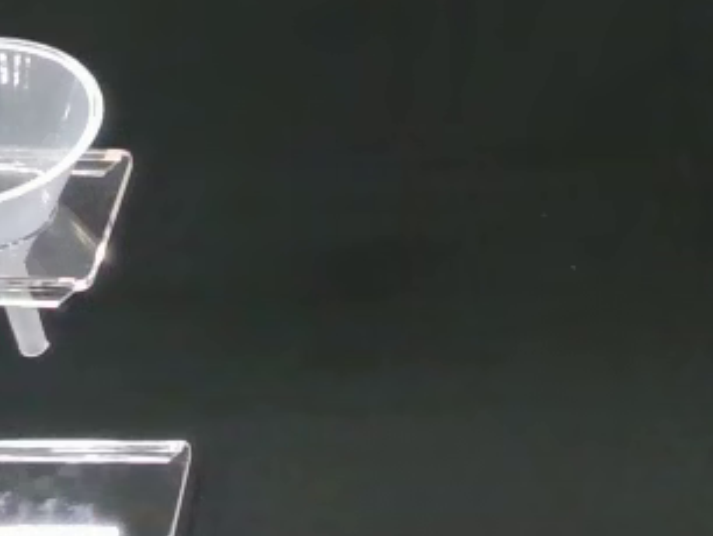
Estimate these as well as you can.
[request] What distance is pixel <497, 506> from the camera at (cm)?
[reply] 62.3 cm
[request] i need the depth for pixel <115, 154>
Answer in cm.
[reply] 52.3 cm
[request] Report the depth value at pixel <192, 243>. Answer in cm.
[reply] 76.5 cm
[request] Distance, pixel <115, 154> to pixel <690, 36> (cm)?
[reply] 49.2 cm
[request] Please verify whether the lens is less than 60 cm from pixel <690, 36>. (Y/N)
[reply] N
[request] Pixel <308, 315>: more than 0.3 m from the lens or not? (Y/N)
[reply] Y
